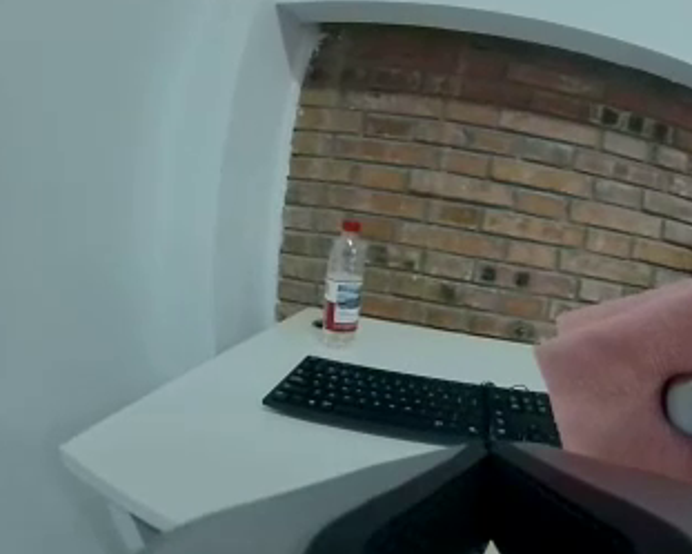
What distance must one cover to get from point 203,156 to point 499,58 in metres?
0.66

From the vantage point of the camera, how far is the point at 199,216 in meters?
0.68

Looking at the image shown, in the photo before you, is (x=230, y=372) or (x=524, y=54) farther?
(x=524, y=54)

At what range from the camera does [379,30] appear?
71.8 cm

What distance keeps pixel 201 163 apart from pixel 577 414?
0.74m

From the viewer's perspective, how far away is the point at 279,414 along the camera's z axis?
412mm

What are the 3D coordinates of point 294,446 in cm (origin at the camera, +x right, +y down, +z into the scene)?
(-6.3, 17.9, 35.5)

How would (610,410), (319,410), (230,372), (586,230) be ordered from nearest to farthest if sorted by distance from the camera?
(610,410)
(319,410)
(230,372)
(586,230)

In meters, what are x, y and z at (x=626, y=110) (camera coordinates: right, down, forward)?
(0.592, -0.399, 0.526)

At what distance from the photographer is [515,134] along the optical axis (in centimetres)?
63.5

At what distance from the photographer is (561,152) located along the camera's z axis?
0.60m

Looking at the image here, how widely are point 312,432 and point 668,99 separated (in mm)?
972

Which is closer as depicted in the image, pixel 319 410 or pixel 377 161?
pixel 319 410

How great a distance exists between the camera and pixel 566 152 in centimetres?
59.6

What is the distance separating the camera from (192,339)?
697 millimetres

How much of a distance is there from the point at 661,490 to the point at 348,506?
7.0cm

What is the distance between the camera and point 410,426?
35.8 cm

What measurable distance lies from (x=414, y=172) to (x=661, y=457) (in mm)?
717

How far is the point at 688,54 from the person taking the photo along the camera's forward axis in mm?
346

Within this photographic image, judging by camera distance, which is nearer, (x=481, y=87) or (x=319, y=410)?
(x=319, y=410)

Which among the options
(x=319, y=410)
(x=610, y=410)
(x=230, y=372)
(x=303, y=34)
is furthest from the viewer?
(x=303, y=34)

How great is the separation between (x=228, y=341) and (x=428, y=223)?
51.8 cm

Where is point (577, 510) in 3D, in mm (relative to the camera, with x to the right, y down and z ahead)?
(43, 50, 49)
